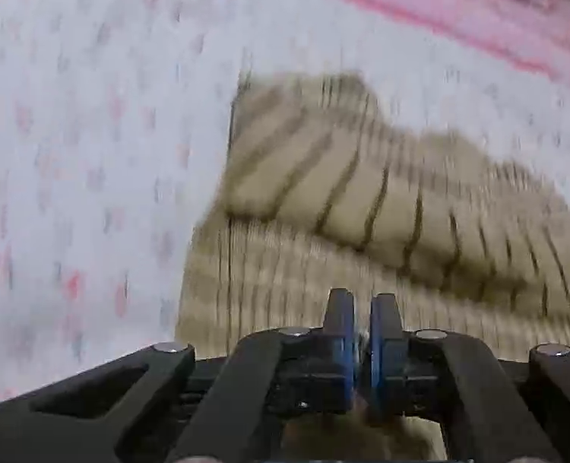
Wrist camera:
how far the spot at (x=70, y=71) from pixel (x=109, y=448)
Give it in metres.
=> 0.376
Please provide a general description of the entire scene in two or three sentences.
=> A tan fabric item with dark stripes lies partly folded over itself on a white surface with small pinkish and greyish markings. The dark jaws of a gripper are visible at the bottom of the view, and a pink band crosses the upper right corner. The image is somewhat blurred.
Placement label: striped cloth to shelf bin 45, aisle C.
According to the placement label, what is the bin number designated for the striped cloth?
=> Bin 45
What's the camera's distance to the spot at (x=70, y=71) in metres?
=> 0.387
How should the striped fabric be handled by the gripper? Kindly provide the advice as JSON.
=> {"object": "striped fabric", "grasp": "pinch an edge or a raised fold", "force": "gentle", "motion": "lift slowly and lay it down smoothly", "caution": "avoid catching the sheet underneath"}
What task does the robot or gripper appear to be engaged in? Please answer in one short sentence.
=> It appears to be folding or handling a piece of striped fabric.
